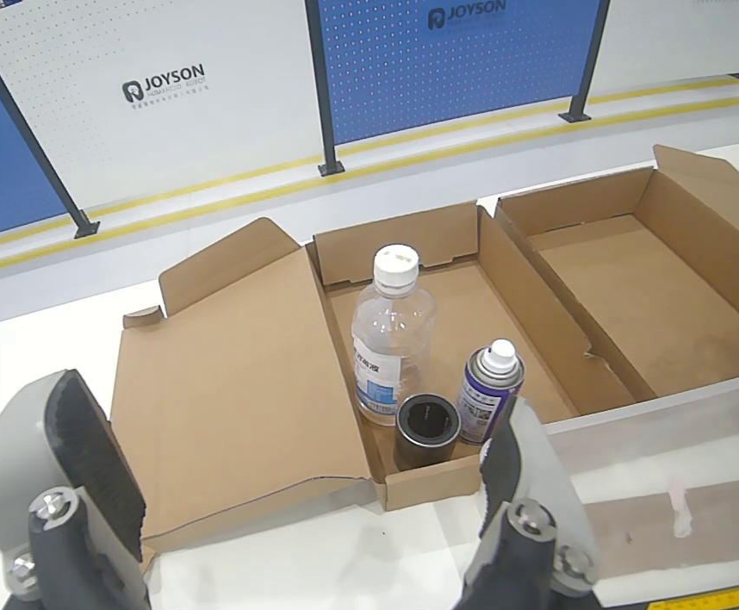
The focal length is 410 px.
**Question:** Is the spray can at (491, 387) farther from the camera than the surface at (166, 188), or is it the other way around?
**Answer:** The surface at (166, 188), I'd say.

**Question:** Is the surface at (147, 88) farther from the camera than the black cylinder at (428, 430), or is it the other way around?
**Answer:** The surface at (147, 88), I'd say.

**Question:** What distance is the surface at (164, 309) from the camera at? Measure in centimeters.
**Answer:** It's 51.0 centimeters away.

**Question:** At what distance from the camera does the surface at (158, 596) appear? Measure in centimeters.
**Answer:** Looks like 28.7 centimeters.

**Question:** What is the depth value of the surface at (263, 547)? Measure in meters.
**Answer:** 0.320 meters.

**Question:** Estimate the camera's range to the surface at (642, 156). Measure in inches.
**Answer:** It's about 92.5 inches away.

